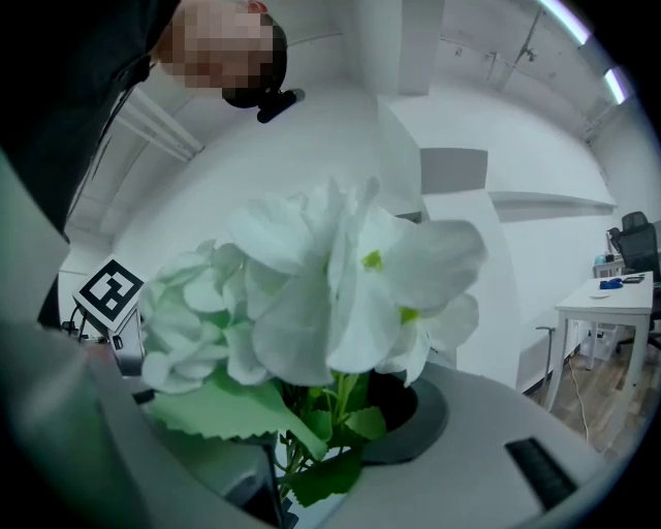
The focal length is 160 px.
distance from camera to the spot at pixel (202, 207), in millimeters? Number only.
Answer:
975
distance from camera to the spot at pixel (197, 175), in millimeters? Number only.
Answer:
1074
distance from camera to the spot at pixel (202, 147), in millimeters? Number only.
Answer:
1156
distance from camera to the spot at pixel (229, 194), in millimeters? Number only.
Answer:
927
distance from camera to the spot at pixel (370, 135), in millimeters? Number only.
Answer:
796
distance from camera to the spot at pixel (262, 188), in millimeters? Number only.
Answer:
874
